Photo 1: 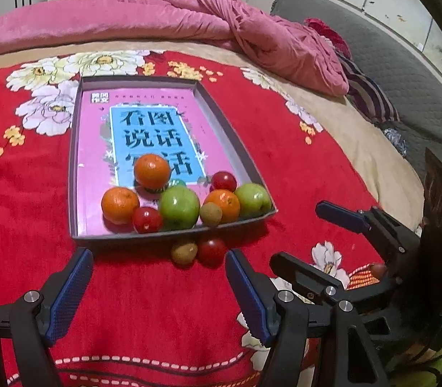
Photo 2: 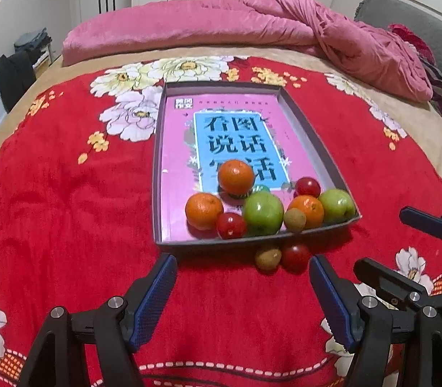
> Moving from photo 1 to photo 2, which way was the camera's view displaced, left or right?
left
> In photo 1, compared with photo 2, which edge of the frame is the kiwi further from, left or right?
right
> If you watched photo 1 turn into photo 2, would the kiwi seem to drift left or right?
right
